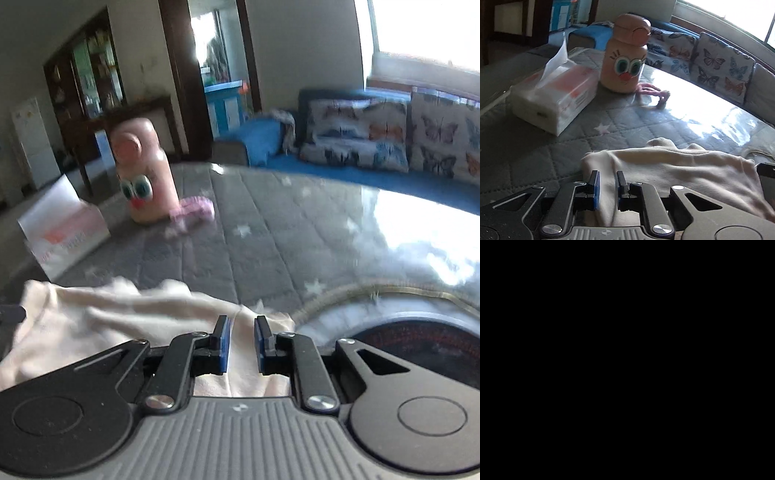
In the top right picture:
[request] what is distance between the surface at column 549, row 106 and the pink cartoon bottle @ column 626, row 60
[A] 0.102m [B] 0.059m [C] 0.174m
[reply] C
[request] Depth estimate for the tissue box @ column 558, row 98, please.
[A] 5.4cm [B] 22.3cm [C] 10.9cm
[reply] B
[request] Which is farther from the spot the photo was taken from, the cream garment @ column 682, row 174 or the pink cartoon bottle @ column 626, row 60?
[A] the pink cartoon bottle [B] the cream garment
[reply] A
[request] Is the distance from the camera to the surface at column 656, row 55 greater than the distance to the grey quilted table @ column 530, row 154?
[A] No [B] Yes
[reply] B
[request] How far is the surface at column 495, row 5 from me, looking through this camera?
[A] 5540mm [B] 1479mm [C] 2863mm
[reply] B
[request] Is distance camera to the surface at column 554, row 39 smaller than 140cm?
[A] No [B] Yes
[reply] A
